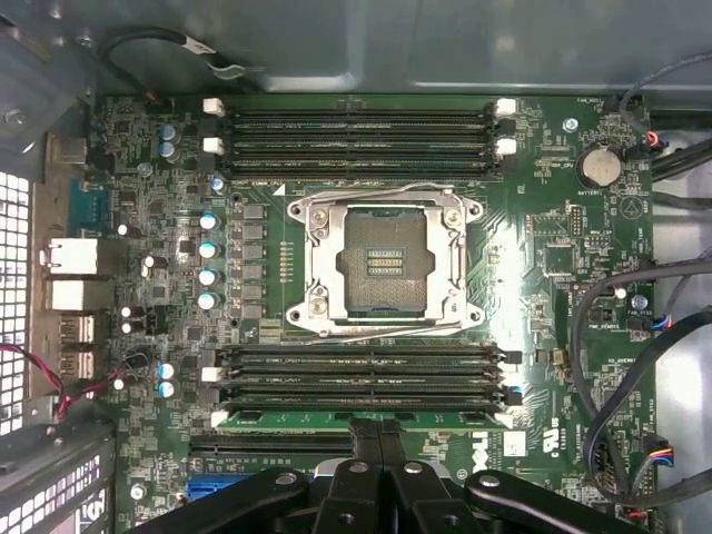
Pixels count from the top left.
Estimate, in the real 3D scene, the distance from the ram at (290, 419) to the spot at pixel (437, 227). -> 4.8 inches.
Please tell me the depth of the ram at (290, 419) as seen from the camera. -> 8.4 inches.
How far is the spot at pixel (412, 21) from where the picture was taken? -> 7.0 inches.
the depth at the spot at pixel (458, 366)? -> 9.0 inches.
